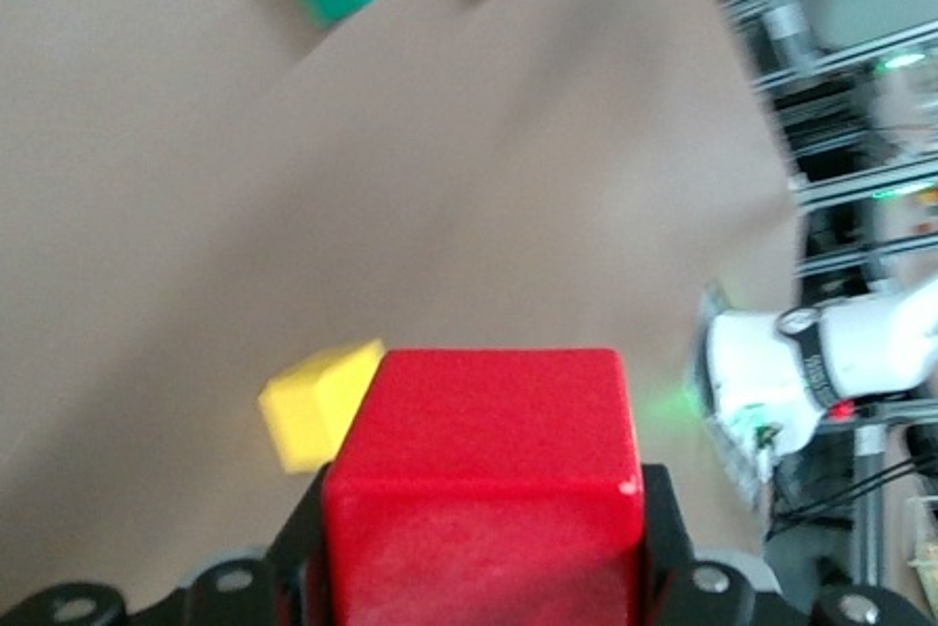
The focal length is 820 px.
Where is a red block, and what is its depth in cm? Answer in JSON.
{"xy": [483, 498], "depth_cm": 12.2}
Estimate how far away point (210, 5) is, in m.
0.496
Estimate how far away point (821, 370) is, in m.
0.965
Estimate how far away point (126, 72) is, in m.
0.440
